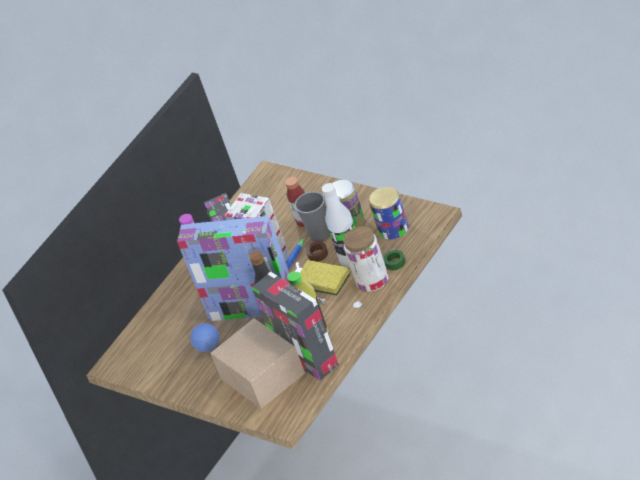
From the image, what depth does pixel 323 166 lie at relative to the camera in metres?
6.477

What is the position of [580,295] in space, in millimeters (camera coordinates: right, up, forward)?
(714, -152, 5814)

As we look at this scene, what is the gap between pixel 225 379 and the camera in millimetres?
4797

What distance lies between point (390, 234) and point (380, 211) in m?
0.076

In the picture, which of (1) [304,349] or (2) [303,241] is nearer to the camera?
(1) [304,349]

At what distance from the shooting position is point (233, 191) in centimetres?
549.0

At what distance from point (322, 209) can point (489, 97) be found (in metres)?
1.635

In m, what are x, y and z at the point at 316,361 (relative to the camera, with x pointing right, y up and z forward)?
(-0.008, -0.269, 4.706)

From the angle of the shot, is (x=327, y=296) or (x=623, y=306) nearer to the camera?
(x=327, y=296)

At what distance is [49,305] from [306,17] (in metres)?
2.335

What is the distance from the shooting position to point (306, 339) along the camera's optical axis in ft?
15.269

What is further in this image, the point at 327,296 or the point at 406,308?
the point at 406,308

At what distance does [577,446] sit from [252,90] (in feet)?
6.364

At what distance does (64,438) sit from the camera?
5.912m

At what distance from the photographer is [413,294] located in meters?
5.979

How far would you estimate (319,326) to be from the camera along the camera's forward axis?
183.70 inches

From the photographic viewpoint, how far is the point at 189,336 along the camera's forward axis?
4.952 meters
